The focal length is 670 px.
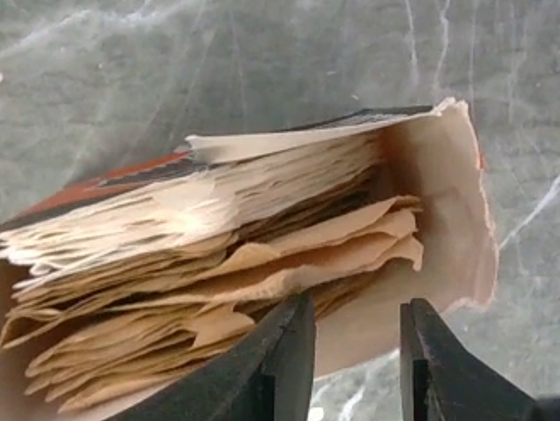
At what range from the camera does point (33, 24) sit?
27.8 centimetres

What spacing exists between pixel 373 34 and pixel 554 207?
0.114 metres

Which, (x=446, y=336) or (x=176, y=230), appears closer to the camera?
(x=446, y=336)

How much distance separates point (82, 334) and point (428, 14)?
190 mm

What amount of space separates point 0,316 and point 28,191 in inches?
4.50

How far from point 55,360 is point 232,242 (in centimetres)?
5.4

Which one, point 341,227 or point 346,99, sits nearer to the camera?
point 341,227

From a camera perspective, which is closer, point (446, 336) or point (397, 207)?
point (446, 336)

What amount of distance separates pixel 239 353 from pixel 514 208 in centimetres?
22.0

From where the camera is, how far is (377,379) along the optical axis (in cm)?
30.6

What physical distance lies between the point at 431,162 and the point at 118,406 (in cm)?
10.7

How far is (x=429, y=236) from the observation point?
0.616ft

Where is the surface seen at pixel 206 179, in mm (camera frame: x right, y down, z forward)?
(-18, -8, 177)

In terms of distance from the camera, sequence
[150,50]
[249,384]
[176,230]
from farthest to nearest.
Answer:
[150,50] > [176,230] > [249,384]

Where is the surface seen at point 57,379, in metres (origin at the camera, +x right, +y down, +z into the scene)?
(-0.056, 0.043, 0.181)

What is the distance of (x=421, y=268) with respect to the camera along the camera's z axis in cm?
18.7

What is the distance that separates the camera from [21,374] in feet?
0.606

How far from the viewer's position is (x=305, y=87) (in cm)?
28.4

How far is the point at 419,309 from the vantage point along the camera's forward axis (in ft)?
0.426

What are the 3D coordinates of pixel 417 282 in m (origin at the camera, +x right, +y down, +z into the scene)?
(0.039, 0.020, 0.187)

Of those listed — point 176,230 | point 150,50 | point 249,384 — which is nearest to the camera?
point 249,384

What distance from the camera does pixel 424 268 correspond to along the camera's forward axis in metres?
0.187

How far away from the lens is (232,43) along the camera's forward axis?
11.05 inches
